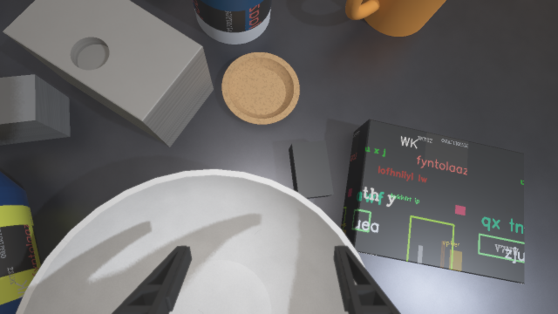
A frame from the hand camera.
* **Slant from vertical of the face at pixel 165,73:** 90 deg
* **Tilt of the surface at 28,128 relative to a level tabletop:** 90 deg
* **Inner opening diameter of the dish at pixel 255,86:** 4.9 cm
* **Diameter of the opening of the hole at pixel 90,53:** 2.0 cm
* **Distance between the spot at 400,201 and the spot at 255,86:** 13.1 cm
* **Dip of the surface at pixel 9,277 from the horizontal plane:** 61 deg
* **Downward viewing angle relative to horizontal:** 76 deg
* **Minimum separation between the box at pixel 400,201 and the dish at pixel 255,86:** 4.9 cm
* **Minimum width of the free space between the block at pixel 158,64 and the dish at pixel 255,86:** 0.7 cm
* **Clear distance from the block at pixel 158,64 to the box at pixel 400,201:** 11.2 cm
